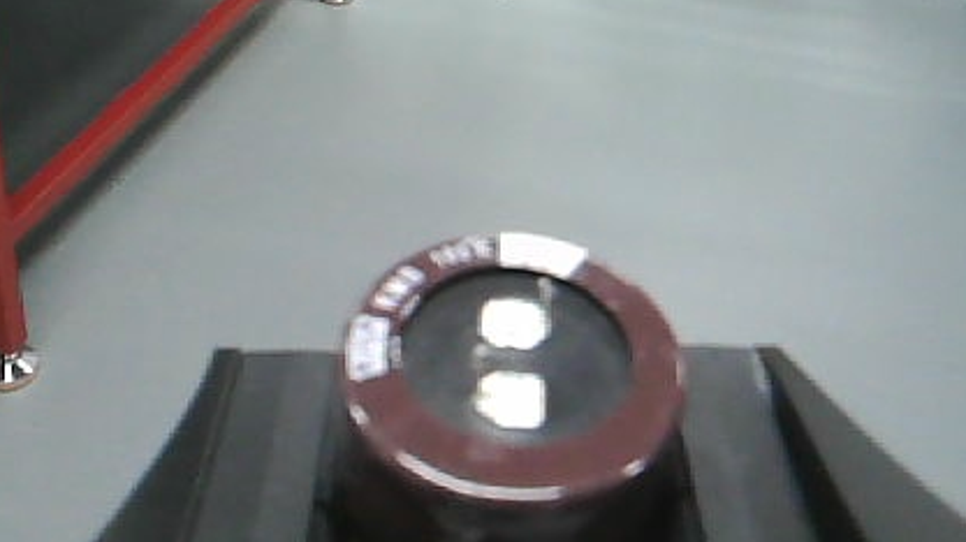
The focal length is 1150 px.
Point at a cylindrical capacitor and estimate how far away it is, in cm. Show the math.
Pixel: (513, 376)
Edge pixels: (340, 468), (662, 481)
Size in the image = √((662 - 340)² + (481 - 468)²) = 322 px
Physical size ≈ 2.6 cm
Distance = focal length × physical size / size in the image = 1150 × 2.6 / 322 = 9.3 cm
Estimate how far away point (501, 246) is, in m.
0.106
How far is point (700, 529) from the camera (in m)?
0.093
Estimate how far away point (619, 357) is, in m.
0.099
